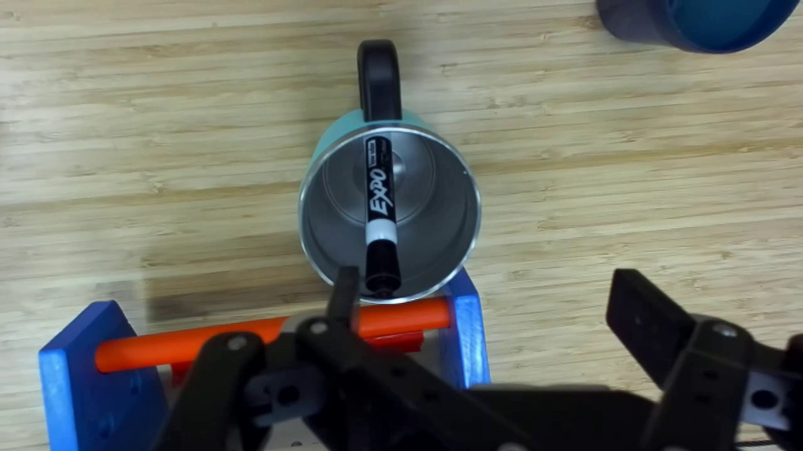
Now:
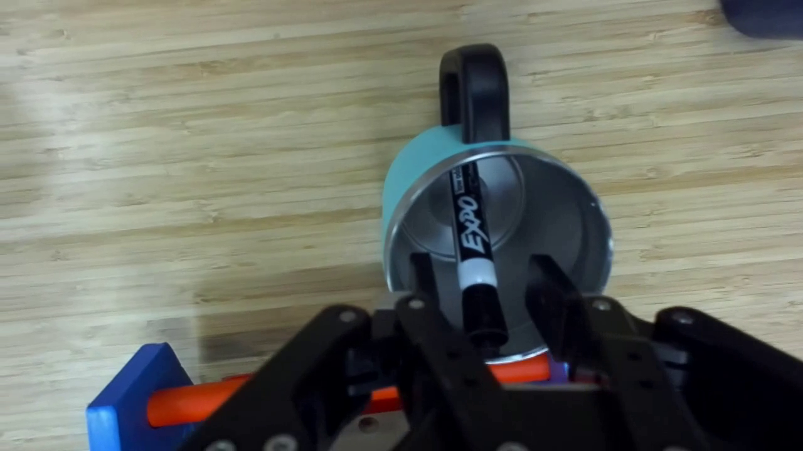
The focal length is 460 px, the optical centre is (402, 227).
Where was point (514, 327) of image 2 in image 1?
[411, 275]
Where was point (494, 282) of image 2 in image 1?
[394, 238]
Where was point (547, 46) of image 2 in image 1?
[454, 42]
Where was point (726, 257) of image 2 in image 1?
[609, 227]
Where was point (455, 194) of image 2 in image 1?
[369, 167]
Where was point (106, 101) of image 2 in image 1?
[55, 79]
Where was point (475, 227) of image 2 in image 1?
[382, 194]
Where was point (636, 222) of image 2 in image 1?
[533, 197]
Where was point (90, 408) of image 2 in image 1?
[44, 351]
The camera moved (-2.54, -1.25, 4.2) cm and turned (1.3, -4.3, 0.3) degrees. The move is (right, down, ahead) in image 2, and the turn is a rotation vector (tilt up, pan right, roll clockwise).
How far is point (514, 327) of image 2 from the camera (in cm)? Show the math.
Same point in image 1: (411, 275)
Lens distortion: small
Corrected for the turn = (411, 275) rotated by (-1.3, 4.3, -0.3) degrees = (446, 286)
Parallax in x = 446 − 514 = -68 px
Pixels from centre = 446 − 402 = 44 px
Depth = (focal length × move right − pixels from centre × move ahead) / parallax = (460 × (-2.54) − 44 × 4.2) / (-68) = (-1168.4 − 184.8) / (-68) = -1353.2 / (-68) = 19.9 cm
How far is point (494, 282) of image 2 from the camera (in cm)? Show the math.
Same point in image 1: (394, 238)
Lens distortion: small
Corrected for the turn = (394, 238) rotated by (-1.3, 4.3, -0.3) degrees = (429, 248)
Parallax in x = 429 − 494 = -65 px
Pixels from centre = 429 − 402 = 27 px
Depth = (focal length × move right − pixels from centre × move ahead) / parallax = (460 × (-2.54) − 27 × 4.2) / (-65) = (-1168.4 − 113.4) / (-65) = -1281.8 / (-65) = 19.7 cm
